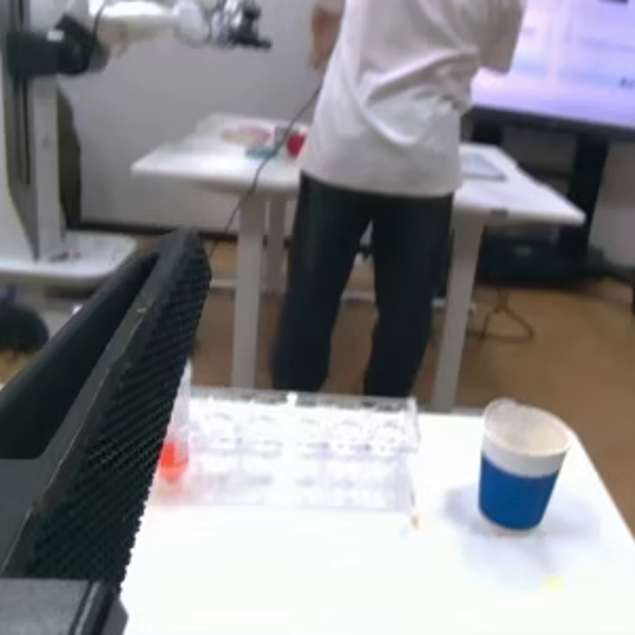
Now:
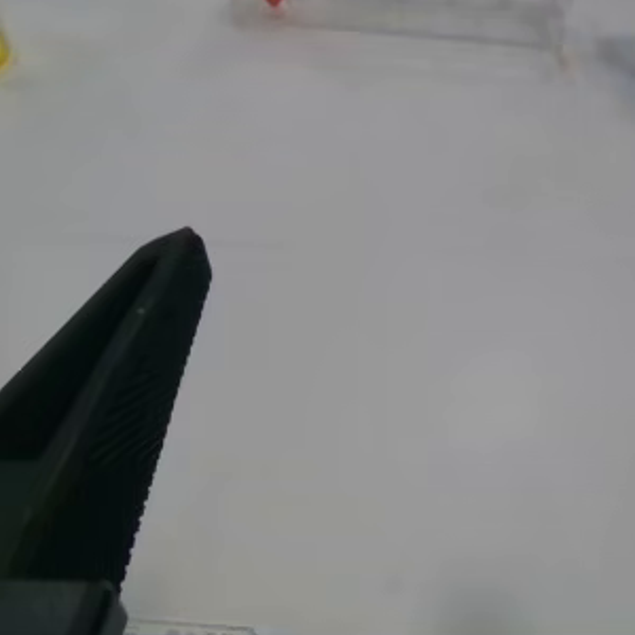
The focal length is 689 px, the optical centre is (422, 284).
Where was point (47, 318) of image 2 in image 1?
out of view
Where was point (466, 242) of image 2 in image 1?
out of view
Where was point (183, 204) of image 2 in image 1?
out of view
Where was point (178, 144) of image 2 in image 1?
out of view
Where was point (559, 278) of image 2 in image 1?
out of view
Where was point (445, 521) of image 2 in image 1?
out of view
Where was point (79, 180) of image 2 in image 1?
out of view
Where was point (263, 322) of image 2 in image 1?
out of view
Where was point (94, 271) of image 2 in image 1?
out of view
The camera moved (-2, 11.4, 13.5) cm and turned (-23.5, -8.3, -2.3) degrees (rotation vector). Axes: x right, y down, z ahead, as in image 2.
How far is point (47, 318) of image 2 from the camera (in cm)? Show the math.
Match in image 1: out of view, so can't triangulate
Estimated depth ≈ 28.8 cm
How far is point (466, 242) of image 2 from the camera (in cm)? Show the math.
Match in image 1: out of view, so can't triangulate
Estimated depth ≈ 34.5 cm
